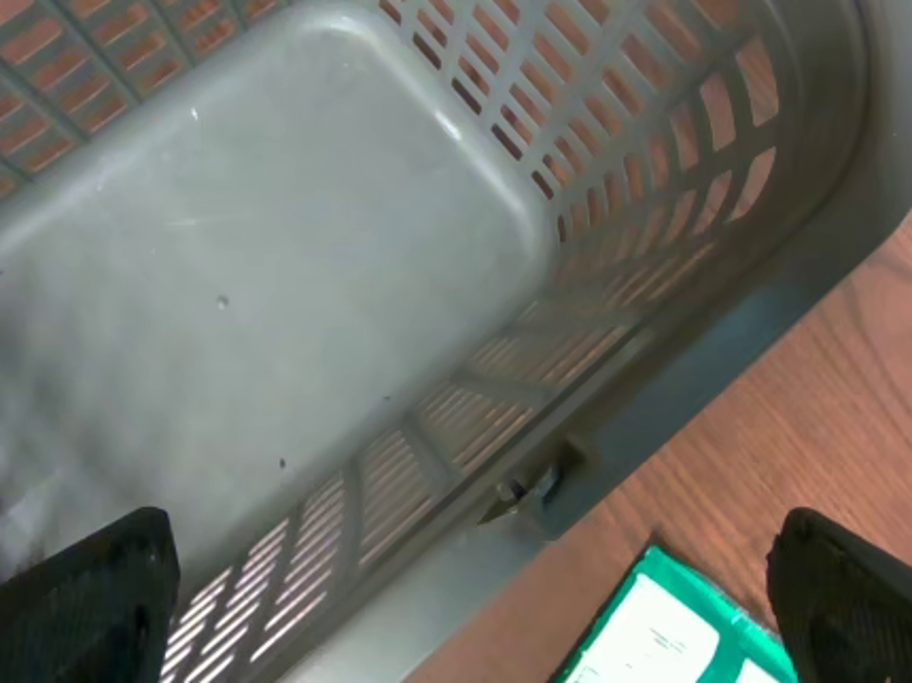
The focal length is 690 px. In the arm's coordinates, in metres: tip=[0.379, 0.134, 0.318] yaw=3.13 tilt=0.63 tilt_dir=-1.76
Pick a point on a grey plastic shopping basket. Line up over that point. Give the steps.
Grey plastic shopping basket: pixel (516, 151)
Spot straight below the gripper: (398, 446)
Offset right in the image ~ 0.066 m
Offset up in the image ~ 0.179 m
Image right, in the arm's axes = (cos(yaw), sin(yaw)) = (cos(3.13), sin(3.13)) = (-1.000, 0.012)
Image up, in the arm's axes = (-sin(yaw), cos(yaw)) = (-0.012, -1.000)
Move = offset right * image right + offset up * image up = 0.066 * (-1.000, 0.012) + 0.179 * (-0.012, -1.000) = (-0.068, -0.178) m
New position = tip + move = (0.379, 0.134) + (-0.068, -0.178) = (0.311, -0.044) m
Distance to move = sqrt((-0.068)**2 + (-0.178)**2) = 0.191 m
Lined up before the move (within 0.02 m)? 0.191 >= 0.02, so no
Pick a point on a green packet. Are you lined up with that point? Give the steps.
Green packet: pixel (671, 633)
Spot straight below the gripper: (398, 446)
Offset right in the image ~ 0.164 m
Offset up in the image ~ -0.108 m
Image right, in the arm's axes = (cos(yaw), sin(yaw)) = (cos(3.13), sin(3.13)) = (-1.000, 0.012)
Image up, in the arm's axes = (-sin(yaw), cos(yaw)) = (-0.012, -1.000)
Move = offset right * image right + offset up * image up = 0.164 * (-1.000, 0.012) + (-0.108) * (-0.012, -1.000) = (-0.163, 0.110) m
New position = tip + move = (0.379, 0.134) + (-0.163, 0.110) = (0.216, 0.244) m
Distance to move = sqrt((-0.163)**2 + 0.110**2) = 0.197 m
Lined up (within 0.02 m)? 0.197 >= 0.02, so no
